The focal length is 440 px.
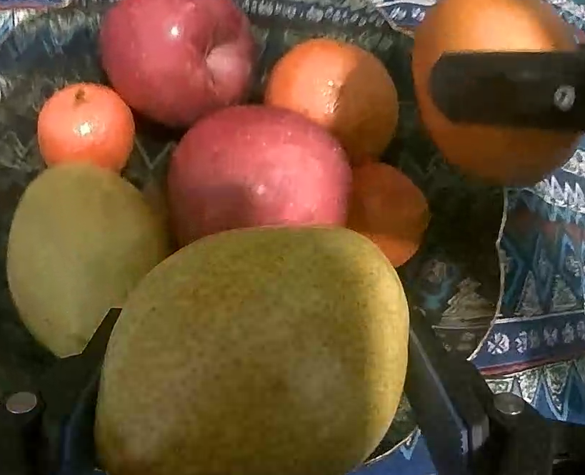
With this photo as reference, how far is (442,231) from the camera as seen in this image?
208mm

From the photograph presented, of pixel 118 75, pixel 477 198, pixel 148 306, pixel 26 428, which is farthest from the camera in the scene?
pixel 477 198

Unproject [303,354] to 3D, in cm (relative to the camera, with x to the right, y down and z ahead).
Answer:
(0.2, 2.0, 7.4)

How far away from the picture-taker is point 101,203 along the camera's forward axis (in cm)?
13.4

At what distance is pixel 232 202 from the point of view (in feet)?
0.445

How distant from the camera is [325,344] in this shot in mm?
77

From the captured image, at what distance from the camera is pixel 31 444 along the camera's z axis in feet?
0.200

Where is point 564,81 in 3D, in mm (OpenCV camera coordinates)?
(57, -31, 74)

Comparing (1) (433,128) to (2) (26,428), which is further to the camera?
(1) (433,128)

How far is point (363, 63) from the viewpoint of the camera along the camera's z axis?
0.597ft

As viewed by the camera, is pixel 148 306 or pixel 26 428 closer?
pixel 26 428

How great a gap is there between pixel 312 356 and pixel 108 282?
0.265ft

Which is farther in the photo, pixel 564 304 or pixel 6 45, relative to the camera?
pixel 564 304

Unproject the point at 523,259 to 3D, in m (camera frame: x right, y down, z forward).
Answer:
(0.122, 0.014, 0.209)

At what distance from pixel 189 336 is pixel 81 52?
7.82 inches

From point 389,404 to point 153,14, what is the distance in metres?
0.162

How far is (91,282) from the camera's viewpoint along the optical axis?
0.126 metres

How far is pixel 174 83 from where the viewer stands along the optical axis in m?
0.166

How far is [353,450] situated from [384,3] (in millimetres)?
270

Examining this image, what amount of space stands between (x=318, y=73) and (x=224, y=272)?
4.82 inches

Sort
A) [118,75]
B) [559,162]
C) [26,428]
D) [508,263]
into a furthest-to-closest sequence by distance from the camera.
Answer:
[508,263] → [118,75] → [559,162] → [26,428]

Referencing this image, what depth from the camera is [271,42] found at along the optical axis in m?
0.215

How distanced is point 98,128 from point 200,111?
44 millimetres
